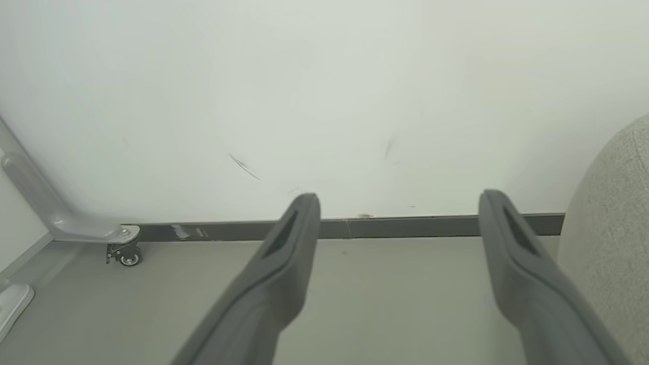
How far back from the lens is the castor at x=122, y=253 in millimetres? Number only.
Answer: 826
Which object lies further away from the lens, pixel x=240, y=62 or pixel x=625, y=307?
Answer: pixel x=240, y=62
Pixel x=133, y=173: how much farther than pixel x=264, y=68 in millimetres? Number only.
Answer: 210
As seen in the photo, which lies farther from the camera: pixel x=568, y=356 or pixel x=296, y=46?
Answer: pixel x=296, y=46
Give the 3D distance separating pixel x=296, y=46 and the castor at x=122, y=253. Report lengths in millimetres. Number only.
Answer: 548
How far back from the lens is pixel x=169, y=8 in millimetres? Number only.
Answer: 565
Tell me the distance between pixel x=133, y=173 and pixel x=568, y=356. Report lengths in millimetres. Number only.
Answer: 822
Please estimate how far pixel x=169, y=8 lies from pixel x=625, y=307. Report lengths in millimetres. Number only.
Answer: 596
